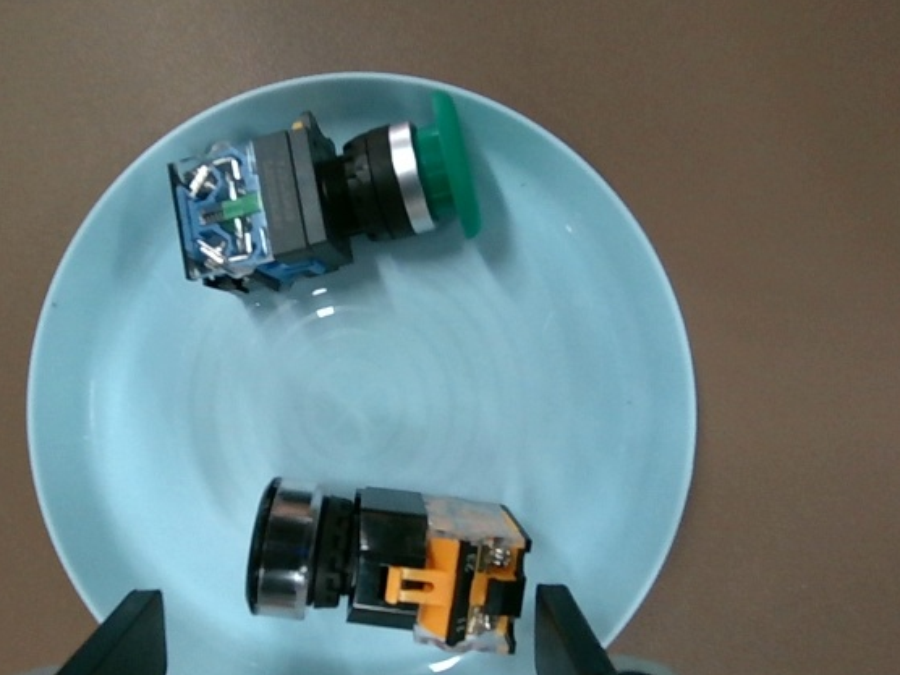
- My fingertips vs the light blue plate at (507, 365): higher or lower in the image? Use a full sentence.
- The fingertips are lower in the image.
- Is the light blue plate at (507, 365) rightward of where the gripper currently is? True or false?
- true
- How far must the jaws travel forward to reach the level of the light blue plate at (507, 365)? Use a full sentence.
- For the fingertips to be even with the light blue plate at (507, 365), the arm must advance 2.3cm.
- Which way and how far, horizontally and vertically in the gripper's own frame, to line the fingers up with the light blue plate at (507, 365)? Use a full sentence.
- To center the light blue plate at (507, 365) on the tool axis, the gripper moves 4.4cm to the right and 6.0cm up.
